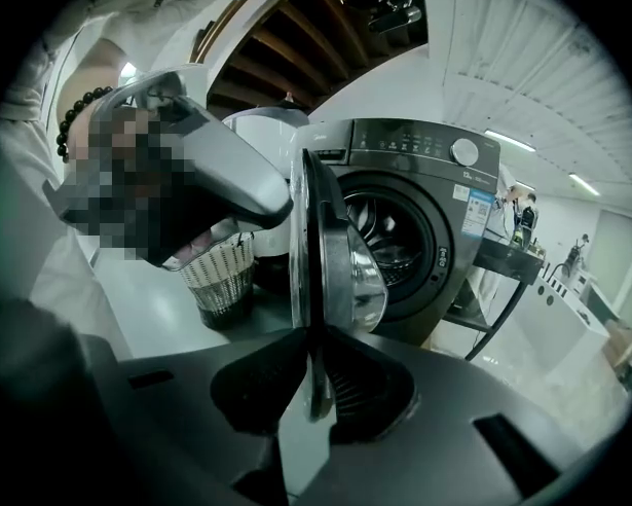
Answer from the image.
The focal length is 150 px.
The camera sees point (385, 226) at a depth of 448 mm.
The distance from the camera to point (341, 161) comes out to 398 mm.
From the look of it, point (448, 219) is 303 mm from the camera.
